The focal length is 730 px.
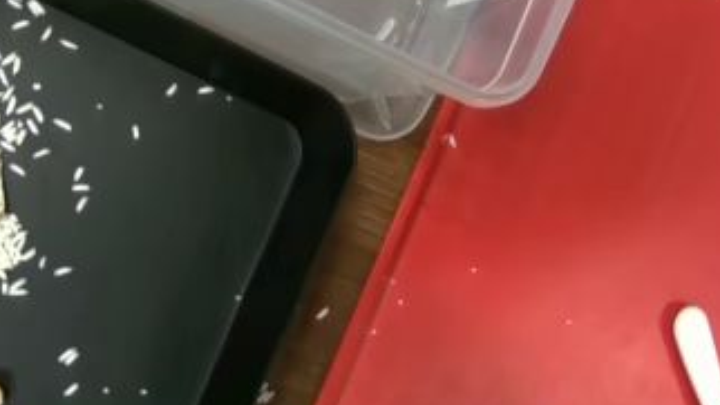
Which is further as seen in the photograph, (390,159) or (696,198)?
(696,198)

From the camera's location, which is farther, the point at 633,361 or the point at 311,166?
the point at 633,361

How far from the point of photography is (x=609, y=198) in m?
0.363

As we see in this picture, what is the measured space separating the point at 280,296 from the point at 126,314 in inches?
2.40

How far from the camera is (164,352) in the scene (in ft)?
0.959

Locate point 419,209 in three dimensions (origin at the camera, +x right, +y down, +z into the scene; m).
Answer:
(0.027, 0.003, 0.327)

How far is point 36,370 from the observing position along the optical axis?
0.276 m

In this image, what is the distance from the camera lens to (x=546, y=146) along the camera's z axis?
34.9 centimetres

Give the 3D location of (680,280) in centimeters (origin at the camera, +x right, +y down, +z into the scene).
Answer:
(16.9, 4.1, 38.1)

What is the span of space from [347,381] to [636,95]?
0.202 m

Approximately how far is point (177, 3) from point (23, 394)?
158 mm

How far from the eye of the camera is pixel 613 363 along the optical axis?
369 millimetres

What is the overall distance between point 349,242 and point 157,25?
120 mm

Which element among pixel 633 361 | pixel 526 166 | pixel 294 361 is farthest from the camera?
pixel 633 361

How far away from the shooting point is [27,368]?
275 mm

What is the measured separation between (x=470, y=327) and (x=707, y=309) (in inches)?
5.67

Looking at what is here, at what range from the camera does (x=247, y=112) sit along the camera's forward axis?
0.299 metres

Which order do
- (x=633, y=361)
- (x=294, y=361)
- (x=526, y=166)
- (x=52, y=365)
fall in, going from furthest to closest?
(x=633, y=361), (x=526, y=166), (x=294, y=361), (x=52, y=365)

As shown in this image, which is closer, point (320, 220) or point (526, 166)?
point (320, 220)

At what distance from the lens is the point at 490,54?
0.239 m

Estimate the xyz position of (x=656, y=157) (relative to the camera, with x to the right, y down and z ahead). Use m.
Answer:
(0.152, -0.023, 0.372)

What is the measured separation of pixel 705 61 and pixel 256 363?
0.278 metres

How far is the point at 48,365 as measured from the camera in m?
0.277
